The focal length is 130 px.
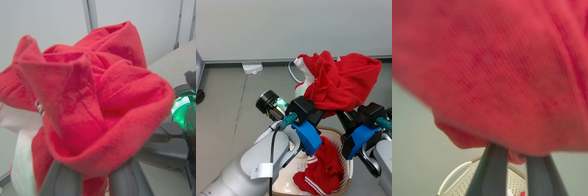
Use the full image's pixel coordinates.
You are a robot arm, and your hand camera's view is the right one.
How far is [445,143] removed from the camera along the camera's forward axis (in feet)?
2.288

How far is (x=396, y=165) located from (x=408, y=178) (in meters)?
0.095

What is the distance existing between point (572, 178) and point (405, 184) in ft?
2.138

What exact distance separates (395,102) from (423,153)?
0.512 m

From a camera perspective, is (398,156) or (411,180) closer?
(411,180)

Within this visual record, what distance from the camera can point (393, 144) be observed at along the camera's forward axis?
72.3 centimetres

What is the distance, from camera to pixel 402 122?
0.844 m

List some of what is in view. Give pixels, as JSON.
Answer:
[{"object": "red cloth", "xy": [519, 81]}]

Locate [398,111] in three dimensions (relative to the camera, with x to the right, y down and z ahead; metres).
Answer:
(-0.551, 0.082, 0.925)

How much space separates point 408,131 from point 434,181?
0.341 metres

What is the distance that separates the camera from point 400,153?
2.242ft

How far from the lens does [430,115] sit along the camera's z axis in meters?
0.870

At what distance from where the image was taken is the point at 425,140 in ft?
2.375

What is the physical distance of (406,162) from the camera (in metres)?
0.641

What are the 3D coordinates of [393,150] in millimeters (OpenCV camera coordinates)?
(-444, 244, 699)

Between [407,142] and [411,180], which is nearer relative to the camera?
[411,180]

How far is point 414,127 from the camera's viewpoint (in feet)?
2.644
